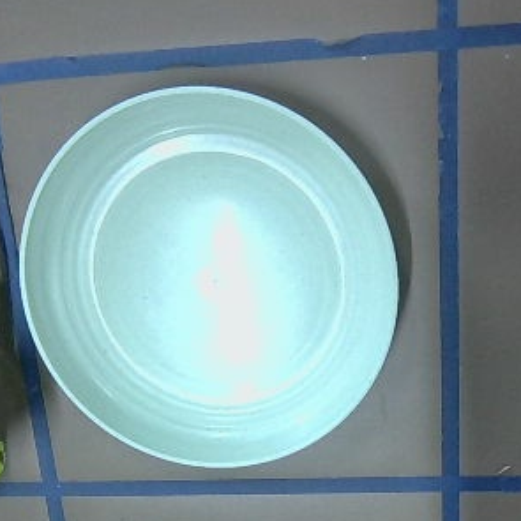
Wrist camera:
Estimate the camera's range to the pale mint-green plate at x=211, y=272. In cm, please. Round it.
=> Approximately 44 cm.
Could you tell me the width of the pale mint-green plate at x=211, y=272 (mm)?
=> About 195 mm.
